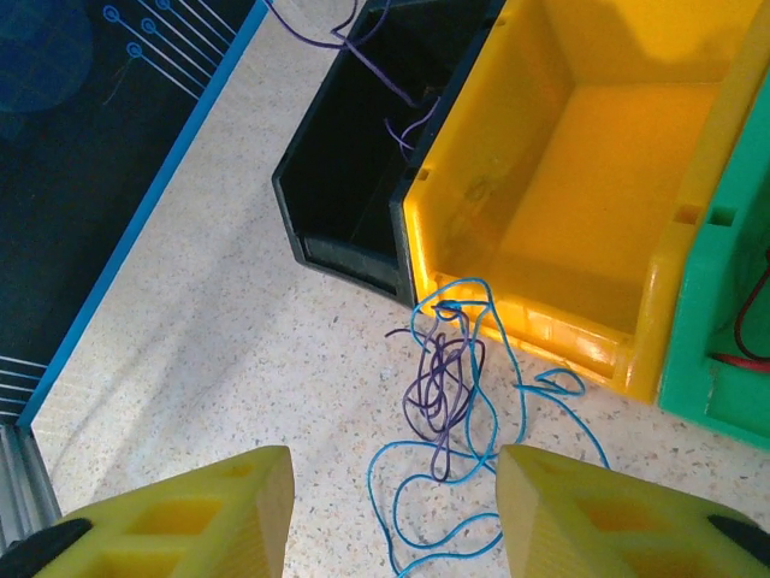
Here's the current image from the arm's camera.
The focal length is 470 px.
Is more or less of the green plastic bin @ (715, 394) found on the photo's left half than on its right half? less
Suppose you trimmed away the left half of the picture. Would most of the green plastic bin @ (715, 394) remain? yes
